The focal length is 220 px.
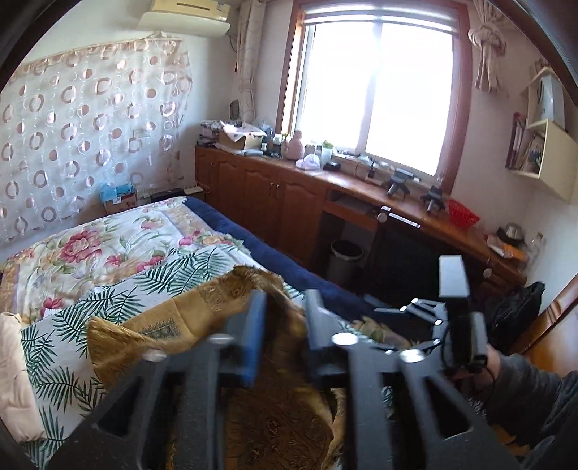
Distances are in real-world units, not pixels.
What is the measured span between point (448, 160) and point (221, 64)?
211.3 centimetres

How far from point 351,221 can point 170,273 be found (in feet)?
3.428

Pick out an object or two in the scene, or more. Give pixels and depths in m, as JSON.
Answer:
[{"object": "bin", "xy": [345, 256], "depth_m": 1.388}]

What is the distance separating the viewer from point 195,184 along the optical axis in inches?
81.11

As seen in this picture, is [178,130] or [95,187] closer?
[95,187]

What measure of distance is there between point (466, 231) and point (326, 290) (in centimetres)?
90.1

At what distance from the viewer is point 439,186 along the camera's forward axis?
110.9 centimetres

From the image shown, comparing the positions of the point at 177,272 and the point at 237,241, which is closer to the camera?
the point at 177,272

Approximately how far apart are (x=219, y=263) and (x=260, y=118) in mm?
1750

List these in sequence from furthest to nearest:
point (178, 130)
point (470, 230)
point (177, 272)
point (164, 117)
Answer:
point (178, 130)
point (164, 117)
point (470, 230)
point (177, 272)

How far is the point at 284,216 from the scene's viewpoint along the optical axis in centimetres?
150.8

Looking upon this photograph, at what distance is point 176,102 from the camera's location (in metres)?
1.506

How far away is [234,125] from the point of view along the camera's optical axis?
1749 millimetres

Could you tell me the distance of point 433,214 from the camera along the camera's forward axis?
1035 mm

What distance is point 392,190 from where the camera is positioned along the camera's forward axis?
1.140 metres

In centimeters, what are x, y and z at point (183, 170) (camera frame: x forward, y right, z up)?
(189.9, -95.2, 69.2)

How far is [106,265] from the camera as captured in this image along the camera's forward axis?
0.722m

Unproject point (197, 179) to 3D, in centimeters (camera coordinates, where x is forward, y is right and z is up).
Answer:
(202.1, -85.2, 62.9)
